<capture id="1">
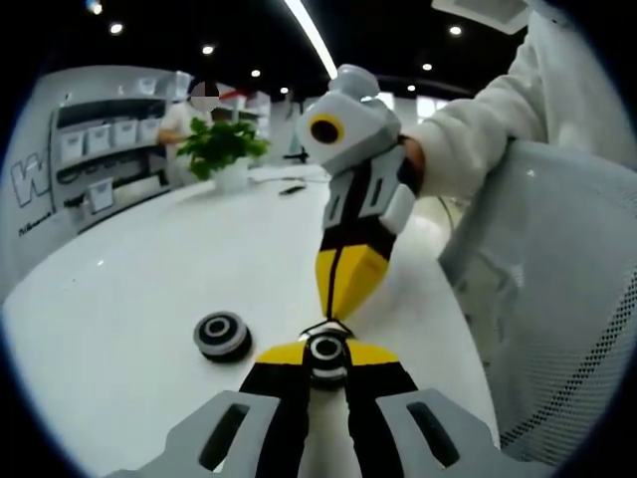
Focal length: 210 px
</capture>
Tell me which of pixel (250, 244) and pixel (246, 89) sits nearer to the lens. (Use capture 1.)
pixel (250, 244)
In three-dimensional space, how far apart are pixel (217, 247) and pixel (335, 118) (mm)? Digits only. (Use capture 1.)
257
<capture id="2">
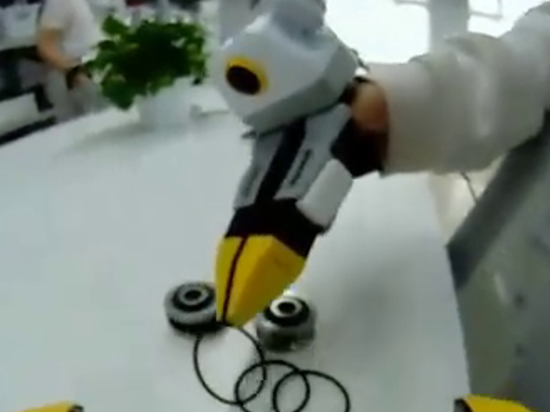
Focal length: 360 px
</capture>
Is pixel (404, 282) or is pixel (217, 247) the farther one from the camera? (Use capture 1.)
pixel (217, 247)
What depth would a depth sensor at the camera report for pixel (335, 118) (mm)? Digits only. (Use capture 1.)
137
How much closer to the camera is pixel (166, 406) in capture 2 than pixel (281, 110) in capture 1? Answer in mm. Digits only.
3902
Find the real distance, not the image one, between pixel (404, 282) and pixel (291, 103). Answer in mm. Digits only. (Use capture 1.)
2305
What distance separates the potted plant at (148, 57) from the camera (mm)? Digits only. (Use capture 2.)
741
